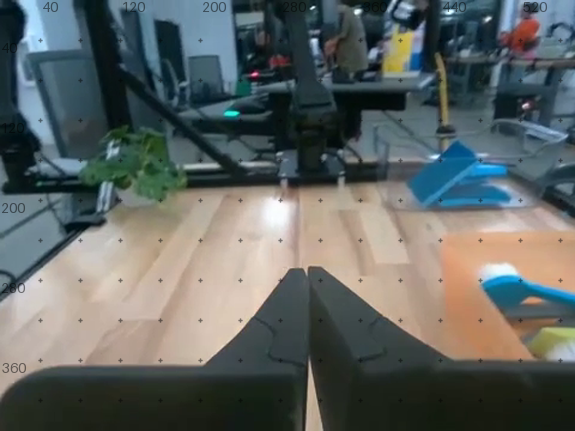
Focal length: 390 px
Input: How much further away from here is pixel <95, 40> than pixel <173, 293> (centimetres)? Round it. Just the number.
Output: 24
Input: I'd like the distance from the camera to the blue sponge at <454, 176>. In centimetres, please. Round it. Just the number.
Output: 60
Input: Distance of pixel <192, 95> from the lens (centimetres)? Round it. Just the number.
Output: 586
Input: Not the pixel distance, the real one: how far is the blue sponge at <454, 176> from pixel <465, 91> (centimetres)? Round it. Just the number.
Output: 632
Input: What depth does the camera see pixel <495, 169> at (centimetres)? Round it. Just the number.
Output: 61
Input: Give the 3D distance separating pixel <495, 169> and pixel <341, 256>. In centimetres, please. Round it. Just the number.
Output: 31
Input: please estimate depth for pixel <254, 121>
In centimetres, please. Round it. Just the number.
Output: 117
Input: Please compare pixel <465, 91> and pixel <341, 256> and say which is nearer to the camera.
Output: pixel <341, 256>
